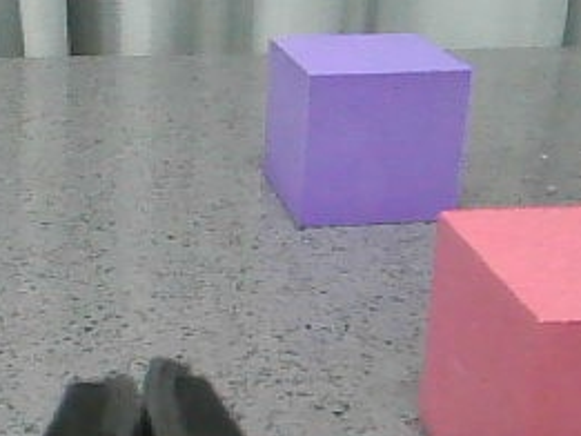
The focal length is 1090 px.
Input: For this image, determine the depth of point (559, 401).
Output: 24 cm
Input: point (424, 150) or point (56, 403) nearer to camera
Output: Point (56, 403)
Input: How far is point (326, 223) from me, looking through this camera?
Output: 42 cm
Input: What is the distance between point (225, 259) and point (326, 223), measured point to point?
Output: 5 cm
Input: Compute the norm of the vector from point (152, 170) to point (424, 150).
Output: 12 cm
